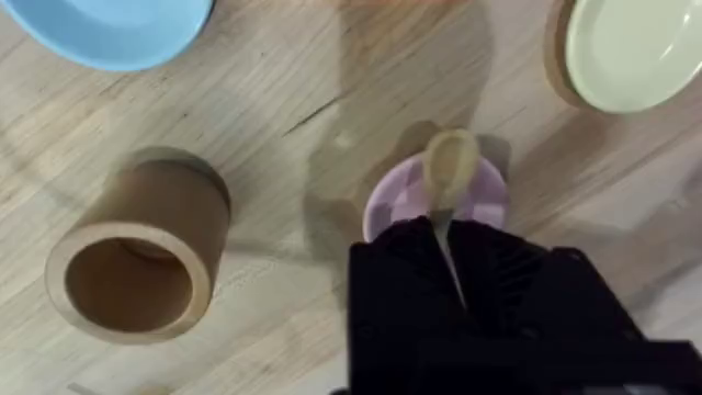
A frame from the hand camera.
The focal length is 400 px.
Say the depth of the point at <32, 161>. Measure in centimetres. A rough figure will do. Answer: about 18 cm
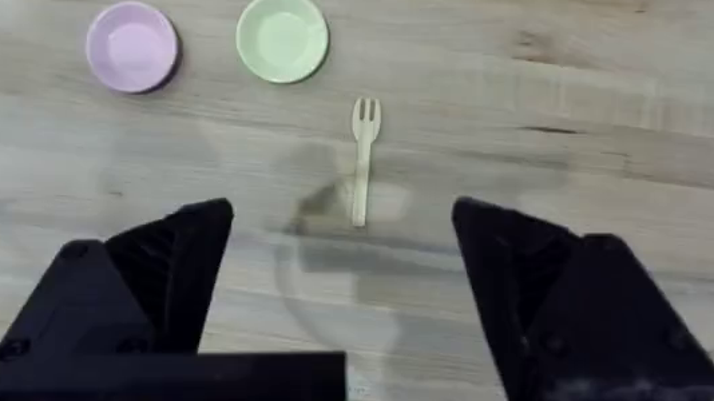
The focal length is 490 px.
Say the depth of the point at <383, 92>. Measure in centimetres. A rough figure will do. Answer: about 43 cm
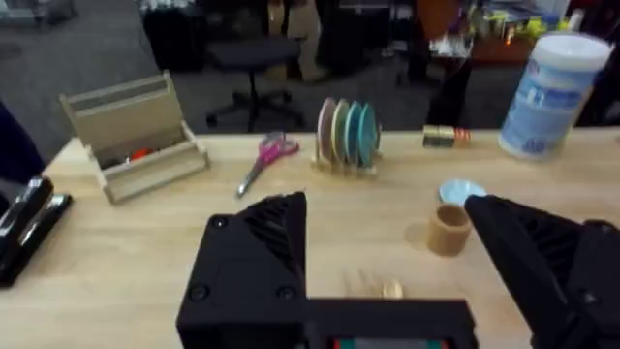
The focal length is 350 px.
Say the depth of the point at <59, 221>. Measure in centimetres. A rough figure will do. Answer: about 58 cm
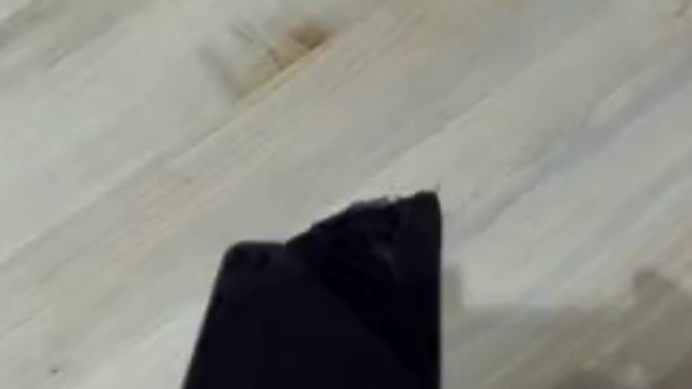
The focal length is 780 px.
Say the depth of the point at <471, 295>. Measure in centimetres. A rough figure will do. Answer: about 47 cm
